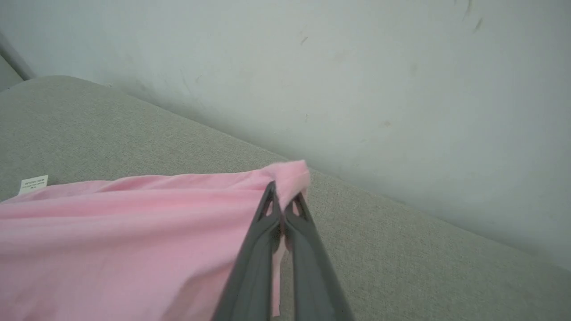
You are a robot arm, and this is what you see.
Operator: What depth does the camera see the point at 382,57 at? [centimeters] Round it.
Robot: 27 cm
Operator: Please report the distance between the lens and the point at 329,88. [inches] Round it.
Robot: 13 in
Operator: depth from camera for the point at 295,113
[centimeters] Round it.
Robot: 39 cm
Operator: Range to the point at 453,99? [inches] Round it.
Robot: 11 in
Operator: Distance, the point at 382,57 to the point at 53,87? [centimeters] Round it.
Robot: 57 cm
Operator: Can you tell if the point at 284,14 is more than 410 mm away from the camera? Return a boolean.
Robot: False
